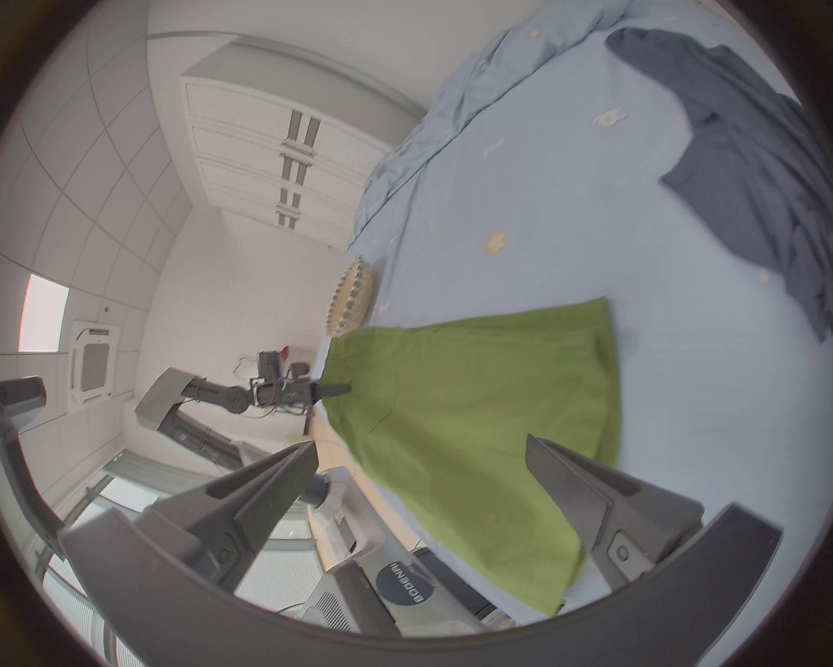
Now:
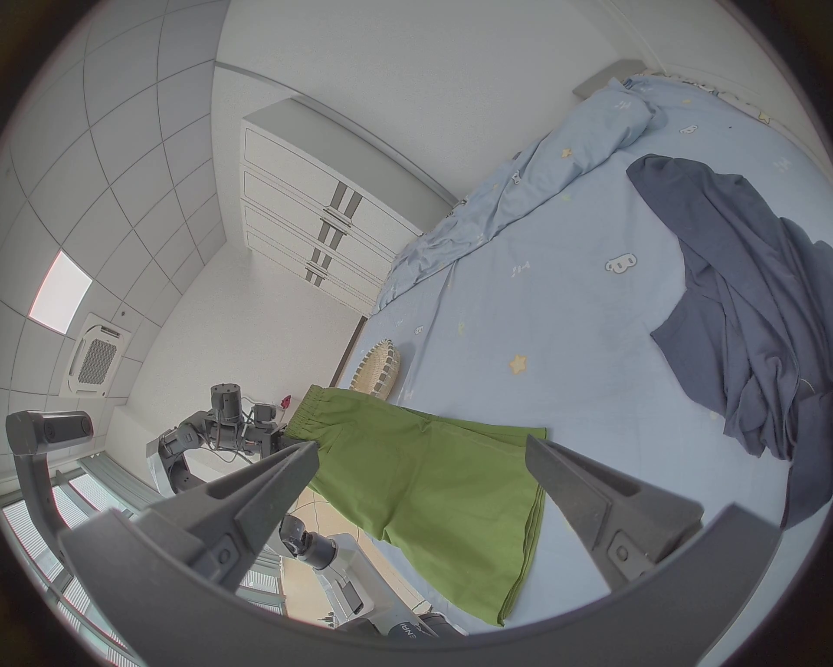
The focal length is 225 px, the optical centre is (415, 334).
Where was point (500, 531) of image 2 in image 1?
[487, 445]
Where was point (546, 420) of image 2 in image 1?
[538, 299]
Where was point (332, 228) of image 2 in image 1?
[295, 162]
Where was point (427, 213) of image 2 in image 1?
[396, 128]
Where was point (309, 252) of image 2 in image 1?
[276, 194]
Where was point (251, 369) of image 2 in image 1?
[244, 329]
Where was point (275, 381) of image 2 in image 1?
[272, 335]
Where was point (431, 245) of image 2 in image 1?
[398, 154]
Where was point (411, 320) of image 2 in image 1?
[384, 235]
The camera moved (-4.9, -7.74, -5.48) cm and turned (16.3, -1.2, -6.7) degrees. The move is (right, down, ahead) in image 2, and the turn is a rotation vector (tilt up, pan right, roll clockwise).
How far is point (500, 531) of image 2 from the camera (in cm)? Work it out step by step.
In image 1: (487, 445)
Lens distortion: too large to triangulate
Estimated depth ≈ 22.1 cm
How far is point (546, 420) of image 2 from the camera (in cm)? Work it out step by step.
In image 1: (538, 299)
Lens distortion: too large to triangulate
Estimated depth ≈ 27.2 cm
